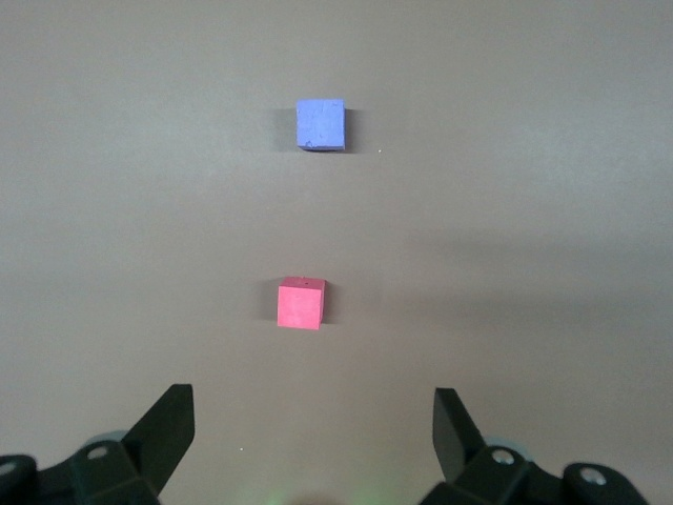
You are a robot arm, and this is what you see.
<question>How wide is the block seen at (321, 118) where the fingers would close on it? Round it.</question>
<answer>Best guess: 0.06 m.</answer>
